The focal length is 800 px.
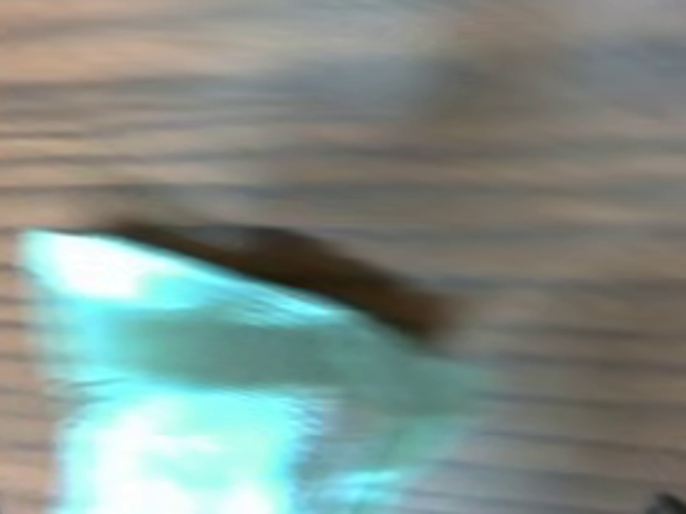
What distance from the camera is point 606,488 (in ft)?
0.557

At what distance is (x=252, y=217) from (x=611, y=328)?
0.245 feet

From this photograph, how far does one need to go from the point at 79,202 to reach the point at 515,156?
90 millimetres

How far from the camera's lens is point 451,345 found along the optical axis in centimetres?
16.5

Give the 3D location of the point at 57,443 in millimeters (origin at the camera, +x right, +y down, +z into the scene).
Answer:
(-68, 45, 188)

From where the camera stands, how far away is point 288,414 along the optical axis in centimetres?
16.2

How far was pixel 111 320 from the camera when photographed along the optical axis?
0.165 m

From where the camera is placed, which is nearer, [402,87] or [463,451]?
[402,87]

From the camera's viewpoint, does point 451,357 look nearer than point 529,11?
No

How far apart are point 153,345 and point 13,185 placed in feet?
0.154

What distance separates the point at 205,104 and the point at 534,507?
0.360 ft

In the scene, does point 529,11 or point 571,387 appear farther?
point 571,387

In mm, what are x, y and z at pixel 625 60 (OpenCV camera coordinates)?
(50, -35, 143)

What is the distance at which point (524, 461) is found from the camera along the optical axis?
0.171 meters

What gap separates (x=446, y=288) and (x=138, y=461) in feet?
0.242

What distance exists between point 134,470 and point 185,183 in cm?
6.2

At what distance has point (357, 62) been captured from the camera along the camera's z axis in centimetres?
15.0

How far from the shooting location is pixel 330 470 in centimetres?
17.0

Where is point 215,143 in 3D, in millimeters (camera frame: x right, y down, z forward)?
(-26, -23, 159)

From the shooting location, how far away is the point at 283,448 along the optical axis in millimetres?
164

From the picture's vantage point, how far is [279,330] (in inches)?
6.36
